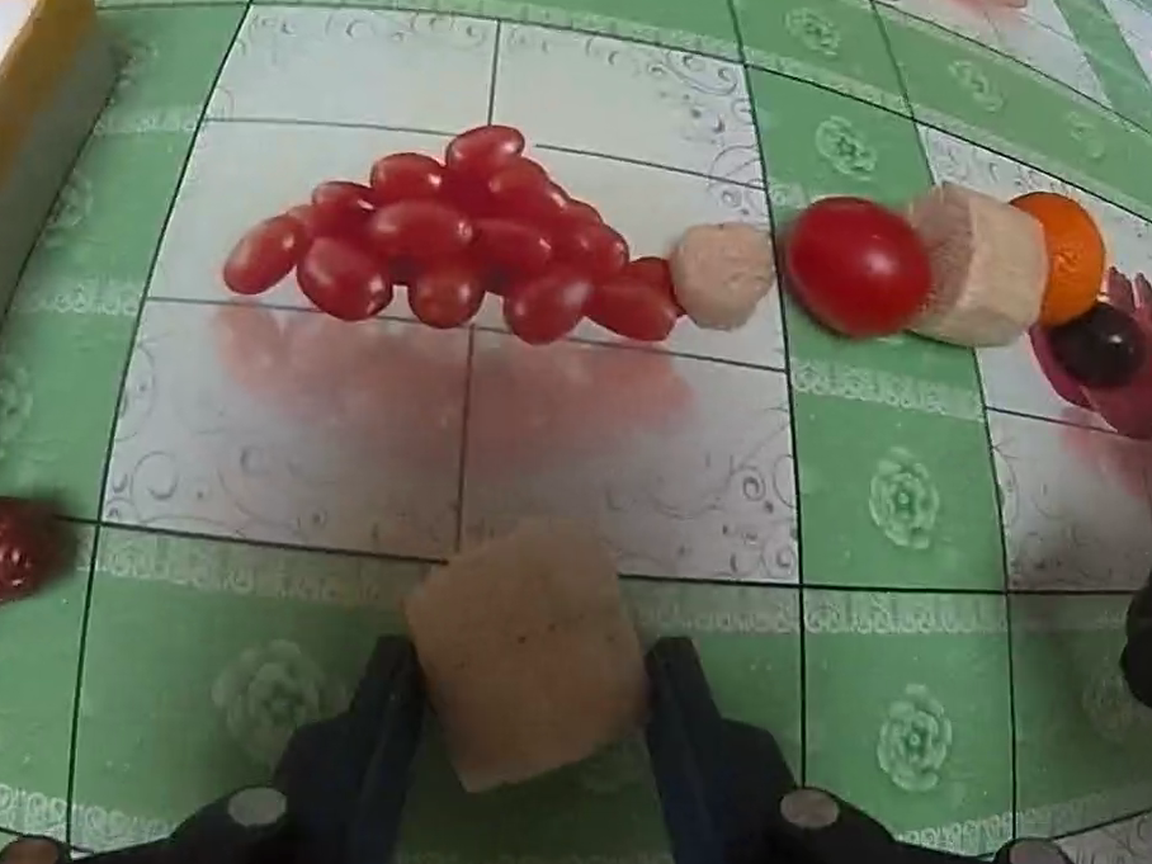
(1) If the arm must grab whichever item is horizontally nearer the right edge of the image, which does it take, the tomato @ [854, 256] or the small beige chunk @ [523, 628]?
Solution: the tomato
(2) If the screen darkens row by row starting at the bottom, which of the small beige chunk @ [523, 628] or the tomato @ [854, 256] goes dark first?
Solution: the small beige chunk
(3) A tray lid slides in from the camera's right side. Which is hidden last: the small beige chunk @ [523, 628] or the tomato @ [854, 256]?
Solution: the small beige chunk
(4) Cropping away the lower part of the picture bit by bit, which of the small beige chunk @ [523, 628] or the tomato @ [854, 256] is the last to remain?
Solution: the tomato
